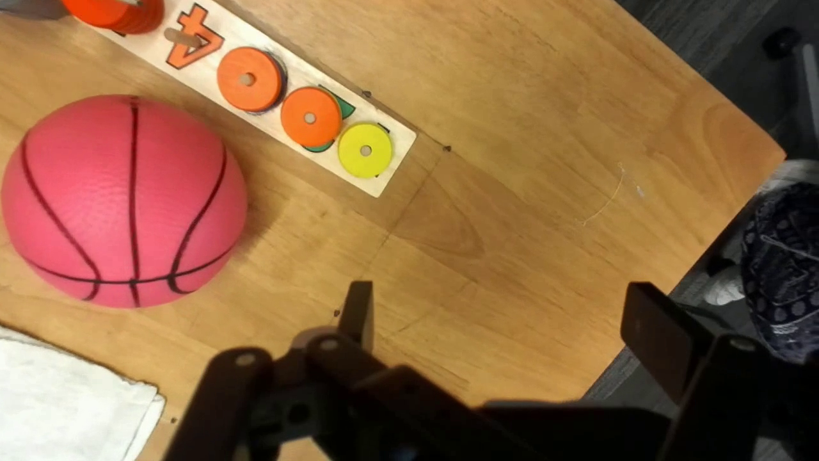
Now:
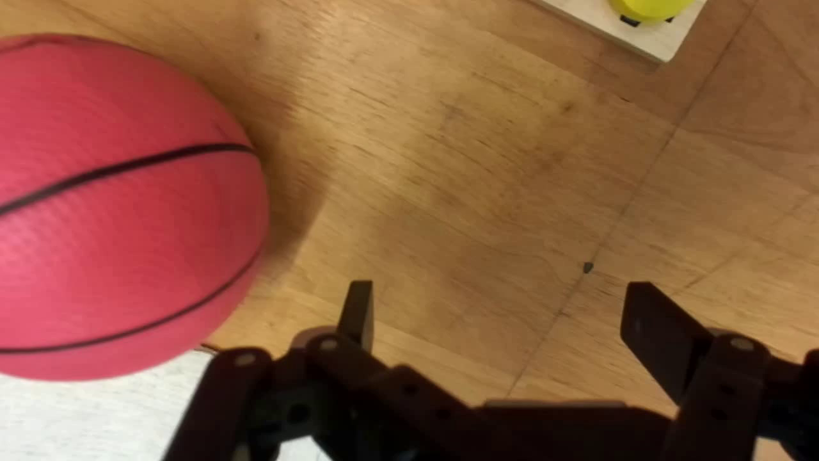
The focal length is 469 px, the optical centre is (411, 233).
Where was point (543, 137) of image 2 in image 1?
[308, 229]
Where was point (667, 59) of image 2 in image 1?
[376, 196]
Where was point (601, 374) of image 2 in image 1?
hidden
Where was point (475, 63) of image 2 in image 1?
[265, 179]
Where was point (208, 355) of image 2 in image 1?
[55, 352]
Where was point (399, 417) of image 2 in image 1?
on the gripper
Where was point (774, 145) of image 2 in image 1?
[447, 250]
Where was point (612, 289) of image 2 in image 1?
hidden
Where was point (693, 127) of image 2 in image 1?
[400, 234]
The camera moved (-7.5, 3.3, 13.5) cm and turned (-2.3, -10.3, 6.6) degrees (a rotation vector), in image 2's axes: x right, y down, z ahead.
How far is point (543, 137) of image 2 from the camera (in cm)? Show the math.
Same point in image 1: (308, 229)
Lens distortion: small
Corrected for the turn = (308, 229) rotated by (2.3, 10.3, -6.6) degrees = (393, 217)
Shift in x = 393 - 543 = -150 px
Pixels from centre = 393 - 411 = -18 px
Depth = (focal length · move right - pixels from centre · move ahead) / shift = (469 · (-7.5) - (-18) · 13.5) / (-150) = (-3517.5 - (-243)) / (-150) = -3274.5 / (-150) = 21.8 cm
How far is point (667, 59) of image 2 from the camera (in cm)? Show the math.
Same point in image 1: (376, 196)
Lens distortion: small
Corrected for the turn = (376, 196) rotated by (2.3, 10.3, -6.6) degrees = (455, 176)
Shift in x = 455 - 667 = -212 px
Pixels from centre = 455 - 411 = 44 px
Depth = (focal length · move right - pixels from centre · move ahead) / shift = (469 · (-7.5) - 44 · 13.5) / (-212) = (-3517.5 - 594) / (-212) = -4111.5 / (-212) = 19.4 cm
